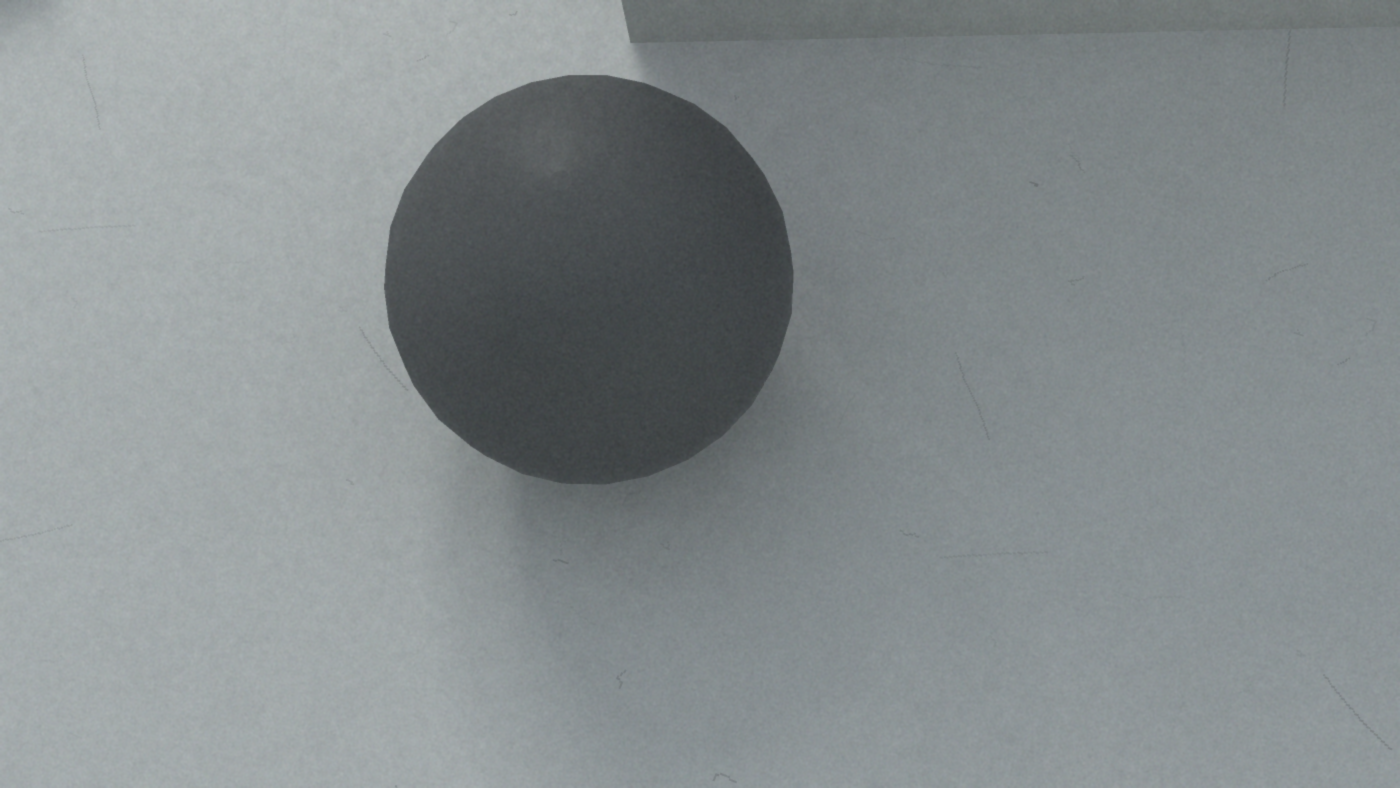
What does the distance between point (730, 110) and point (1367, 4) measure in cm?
9.8

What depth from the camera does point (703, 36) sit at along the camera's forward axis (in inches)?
15.72

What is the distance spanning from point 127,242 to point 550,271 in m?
0.100

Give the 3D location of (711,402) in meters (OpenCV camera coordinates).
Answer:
(0.002, 0.001, 0.338)

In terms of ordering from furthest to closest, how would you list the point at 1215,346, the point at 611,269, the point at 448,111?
the point at 448,111 → the point at 1215,346 → the point at 611,269

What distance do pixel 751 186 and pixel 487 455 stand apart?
5.2 cm

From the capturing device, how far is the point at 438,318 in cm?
33.2

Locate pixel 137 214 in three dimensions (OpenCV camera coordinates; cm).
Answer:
(-8.8, -2.8, 39.7)

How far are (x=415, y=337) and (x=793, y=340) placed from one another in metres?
0.065

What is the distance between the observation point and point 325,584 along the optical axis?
1.208 ft

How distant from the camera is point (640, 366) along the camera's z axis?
328 mm

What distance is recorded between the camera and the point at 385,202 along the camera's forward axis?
15.50 inches

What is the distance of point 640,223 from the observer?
32.6 centimetres

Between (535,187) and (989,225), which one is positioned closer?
(535,187)

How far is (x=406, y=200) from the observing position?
342mm

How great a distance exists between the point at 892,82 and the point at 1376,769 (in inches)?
5.03

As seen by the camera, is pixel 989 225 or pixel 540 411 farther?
pixel 989 225

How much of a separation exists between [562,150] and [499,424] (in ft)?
0.122

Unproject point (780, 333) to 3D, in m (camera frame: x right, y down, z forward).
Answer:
(0.011, -0.008, 0.346)

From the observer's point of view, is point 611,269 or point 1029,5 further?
point 1029,5

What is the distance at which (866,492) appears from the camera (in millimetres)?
366

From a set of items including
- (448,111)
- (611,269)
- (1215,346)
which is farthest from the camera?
(448,111)

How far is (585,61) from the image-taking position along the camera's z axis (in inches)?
15.79
